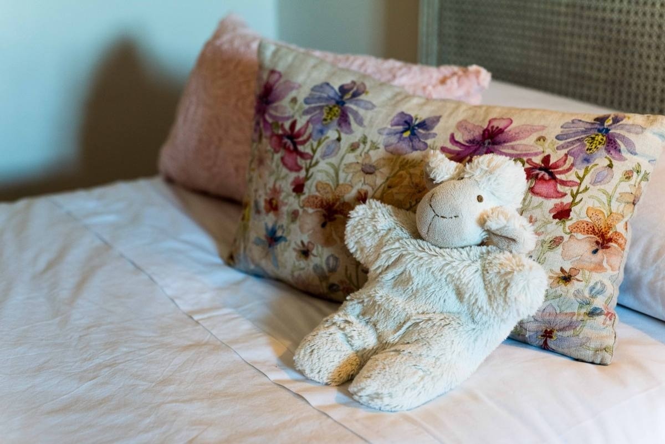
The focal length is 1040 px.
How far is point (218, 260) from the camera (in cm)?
131.9
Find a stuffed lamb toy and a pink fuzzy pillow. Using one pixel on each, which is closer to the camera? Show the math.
Stuffed lamb toy: at (430, 287), depth ≈ 101.5 cm
Pink fuzzy pillow: at (233, 103), depth ≈ 143.6 cm
Compare the depths: 101.5 < 143.6
Closer to the camera: stuffed lamb toy
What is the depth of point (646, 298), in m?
1.090
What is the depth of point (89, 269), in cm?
127.4
